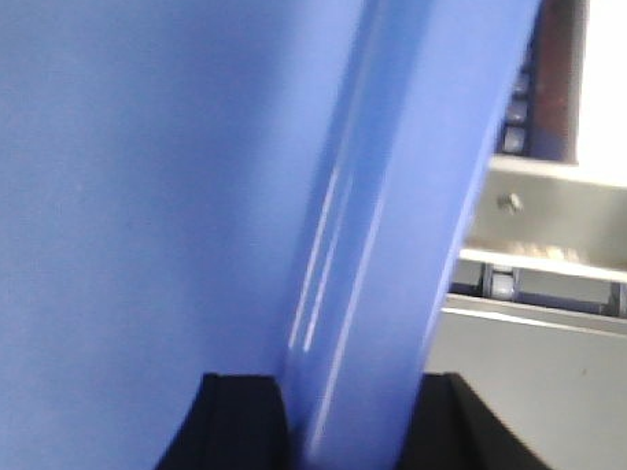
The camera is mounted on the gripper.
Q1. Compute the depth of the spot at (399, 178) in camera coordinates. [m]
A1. 0.09m

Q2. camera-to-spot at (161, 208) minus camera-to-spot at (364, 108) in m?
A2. 0.03m

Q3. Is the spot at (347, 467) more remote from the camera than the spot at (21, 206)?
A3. no

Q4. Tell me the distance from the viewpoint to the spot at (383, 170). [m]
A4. 0.09m

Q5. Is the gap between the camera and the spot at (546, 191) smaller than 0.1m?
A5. no

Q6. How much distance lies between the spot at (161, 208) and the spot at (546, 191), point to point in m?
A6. 0.13m

